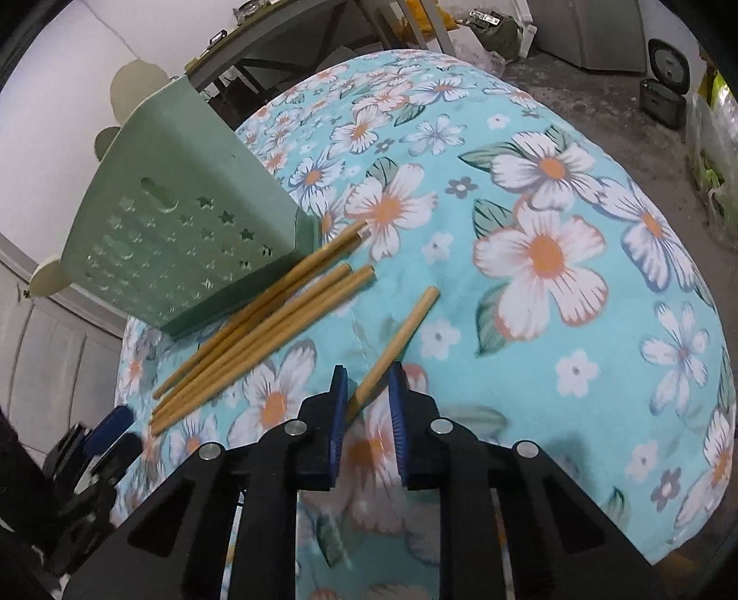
Of the two, point (157,471) and the green perforated holder at (184,230), the farther is point (157,471).
The z-distance from the camera to point (567,467) is 72 millimetres.
The single chopstick at (398,344) sits 122 millimetres from the camera.
Along the camera's viewing axis, the floral-clothed bench at (577,194) is 110 millimetres out.
The distance between the camera and point (516,364) comes out to 97 millimetres.
The real-world distance between the floral-clothed bench at (577,194) and the single chopstick at (398,344) is approximately 123 millimetres.
Measured from the camera, point (258,360) is 161 millimetres away.
Point (444,174) lies at roughly 157 millimetres from the camera.
